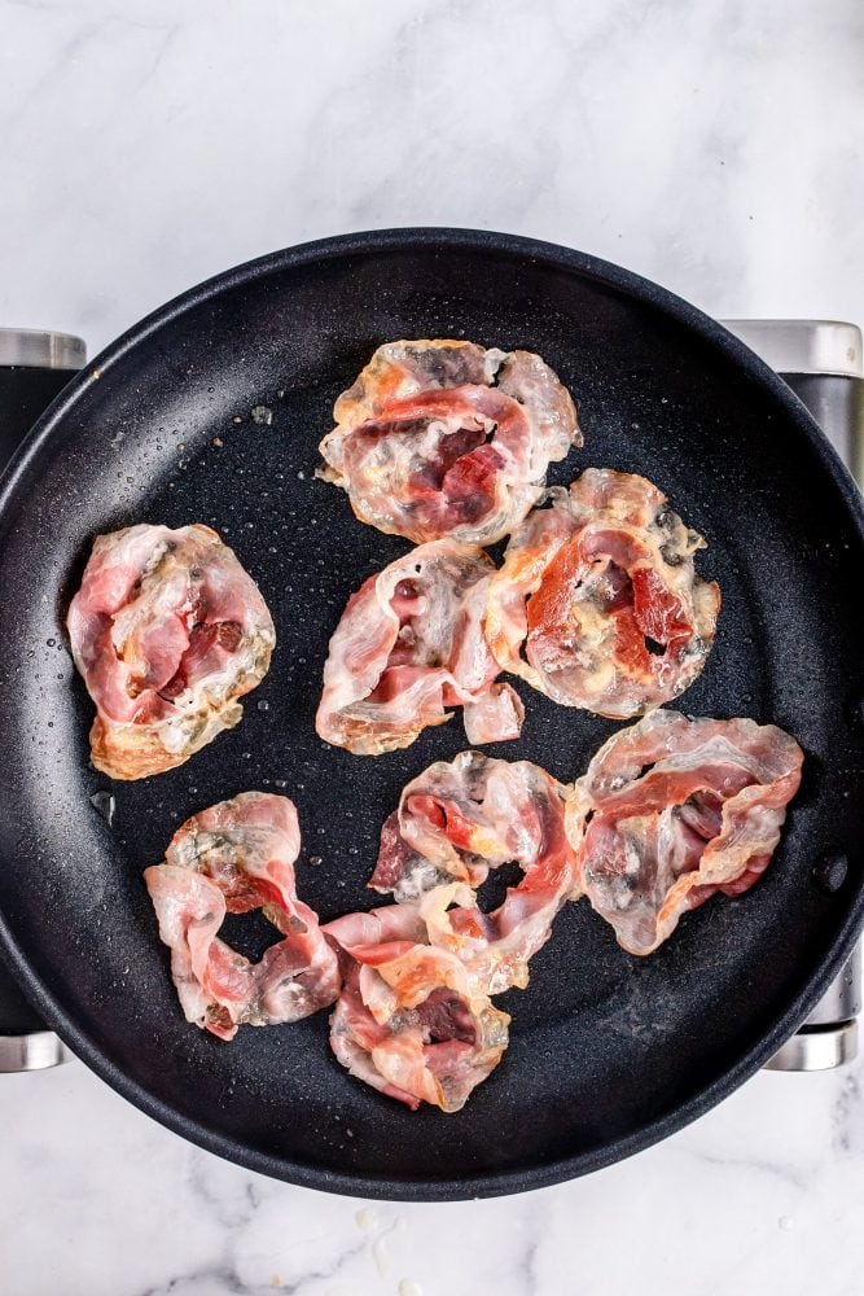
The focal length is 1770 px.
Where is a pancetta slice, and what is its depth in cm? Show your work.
Location: (447, 438)
Edges: (325, 464), (574, 415)
Size in the image = sqrt((574 - 325)^2 + (464 - 415)^2) = 254 px
Real size: about 7.9 cm
Depth = focal length * real size / size in the image = 1770 * 7.9 / 254 = 55.1 cm
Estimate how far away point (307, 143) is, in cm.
57.6
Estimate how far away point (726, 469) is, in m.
0.559
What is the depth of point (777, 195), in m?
0.582
